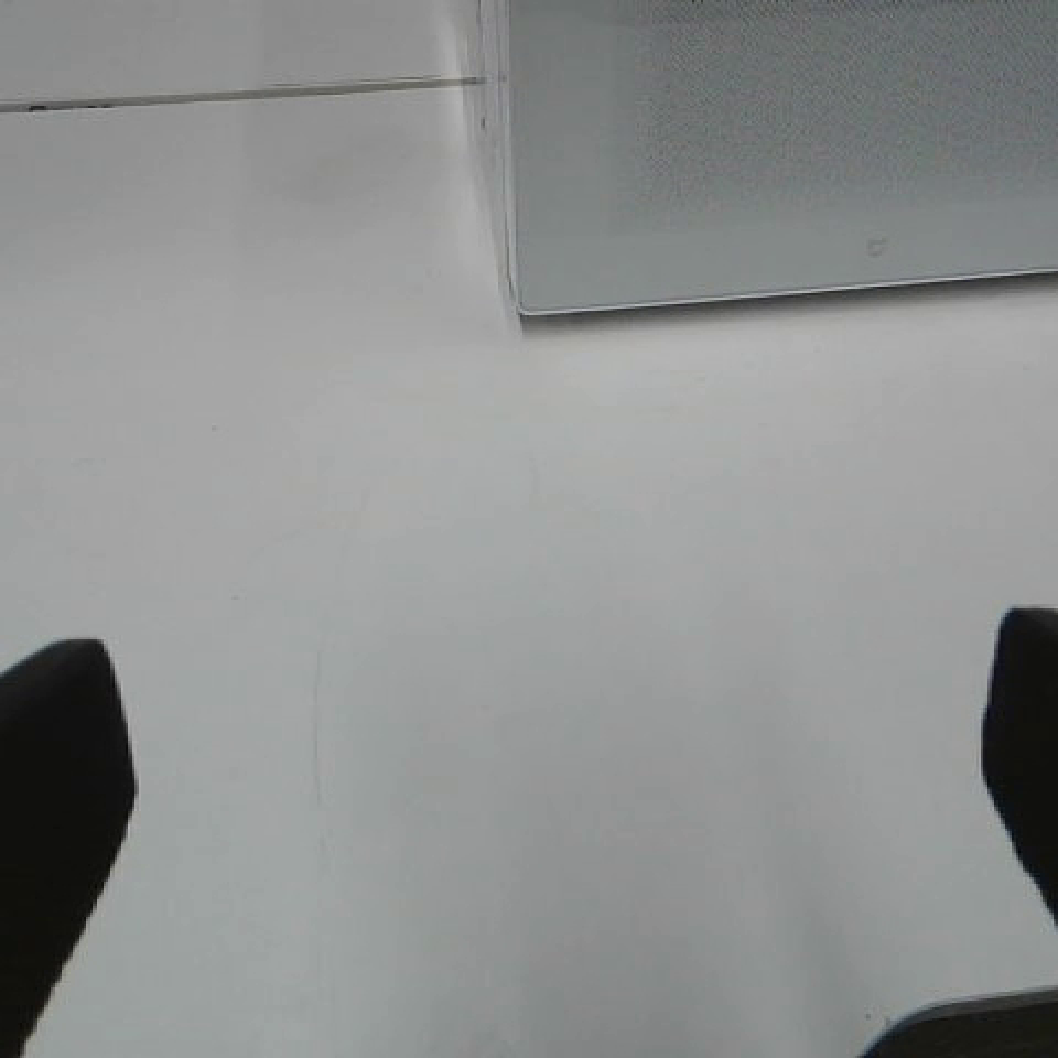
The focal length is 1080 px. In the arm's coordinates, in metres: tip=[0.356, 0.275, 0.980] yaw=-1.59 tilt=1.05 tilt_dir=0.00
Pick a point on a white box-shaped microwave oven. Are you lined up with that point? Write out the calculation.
White box-shaped microwave oven: at (851, 133)
Spot straight below the gripper: below the picture
Error right in the picture: about 0.127 m
Error up in the picture: about 0.372 m
Picture right, in the arm's axes = (cos(yaw), sin(yaw)) = (cos(-1.59), sin(-1.59)) = (-0.019, -1.000)
Picture up, in the arm's axes = (-sin(yaw), cos(yaw)) = (1.000, -0.019)
Move = error right * picture right + error up * picture up = 0.127 * (-0.019, -1.000) + 0.372 * (1.000, -0.019) = (0.370, -0.134) m
New position = tip + move = (0.356, 0.275) + (0.370, -0.134) = (0.726, 0.141) m
Length of the move = sqrt(0.370^2 + (-0.134)^2) = 0.394 m
Lined up (within 0.02 m)? 0.394 >= 0.02, so no
